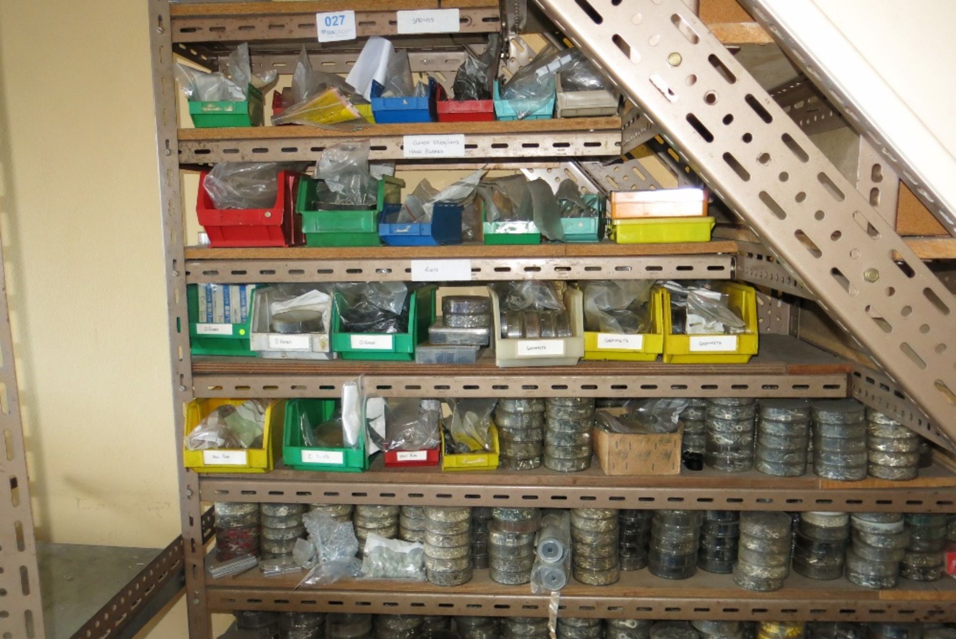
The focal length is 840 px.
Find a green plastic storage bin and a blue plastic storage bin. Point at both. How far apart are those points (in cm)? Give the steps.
Green plastic storage bin: pixel (386, 339), depth ≈ 128.8 cm
Blue plastic storage bin: pixel (424, 229), depth ≈ 123.2 cm
Gap across the image ≈ 17.4 cm
Depth gap = 128.8 − 123.2 = 5.6 cm
Distance = √(gap across the image² + depth gap²) = √(17.4² + 5.6²) = 18.3 cm
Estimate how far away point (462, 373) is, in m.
1.25
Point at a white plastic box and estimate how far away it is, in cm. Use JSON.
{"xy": [545, 344], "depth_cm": 125.2}
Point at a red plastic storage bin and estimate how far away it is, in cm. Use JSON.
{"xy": [252, 219], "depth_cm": 124.3}
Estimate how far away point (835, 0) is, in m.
0.92
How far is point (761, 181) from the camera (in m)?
0.95
